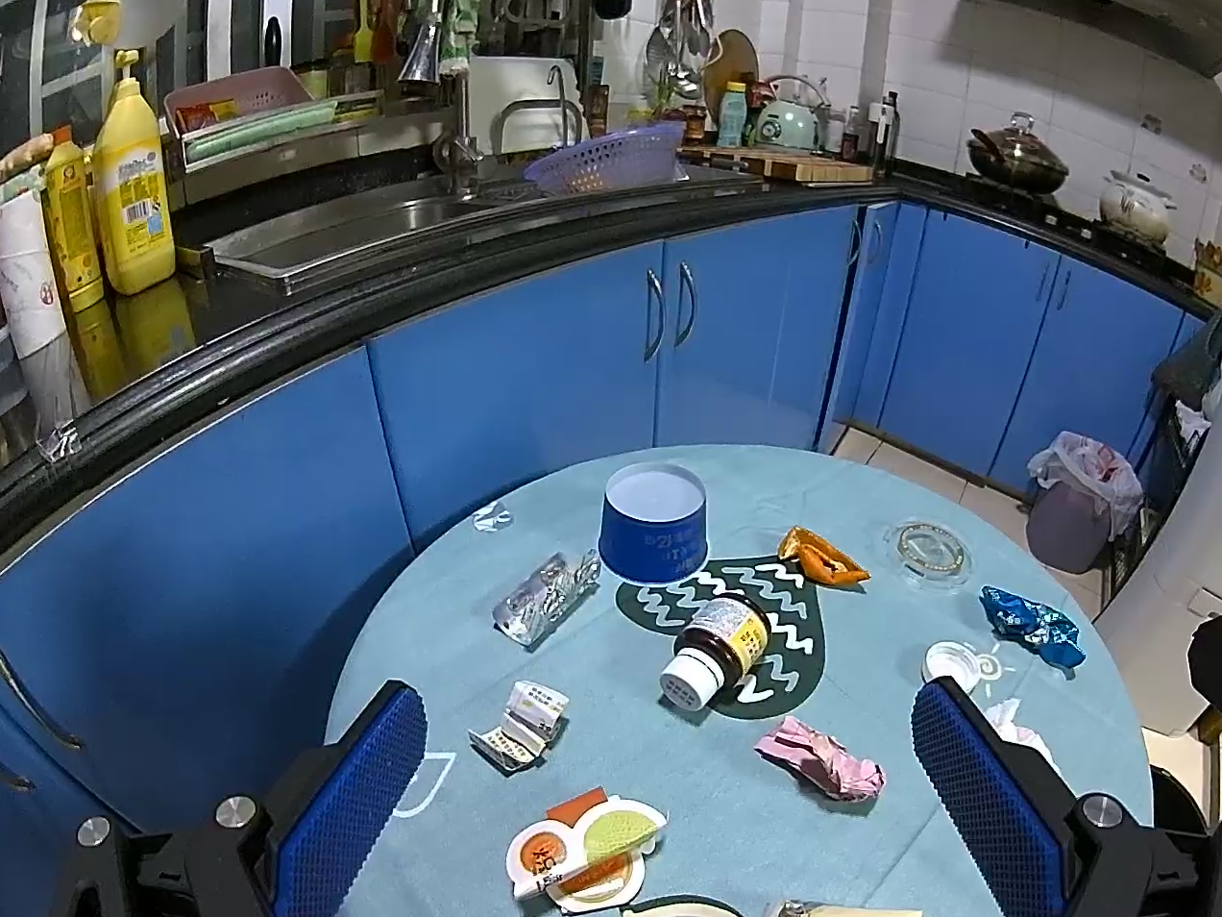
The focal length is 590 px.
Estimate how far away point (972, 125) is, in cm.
144.1
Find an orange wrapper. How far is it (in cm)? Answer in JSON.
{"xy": [826, 565], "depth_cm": 43.1}
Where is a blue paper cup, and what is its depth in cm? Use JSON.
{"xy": [656, 505], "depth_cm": 40.0}
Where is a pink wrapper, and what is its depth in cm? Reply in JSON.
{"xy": [800, 748], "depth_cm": 30.9}
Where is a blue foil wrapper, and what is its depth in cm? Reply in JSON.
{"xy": [1040, 627], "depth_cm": 36.5}
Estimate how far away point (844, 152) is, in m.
1.50
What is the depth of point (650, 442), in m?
0.78
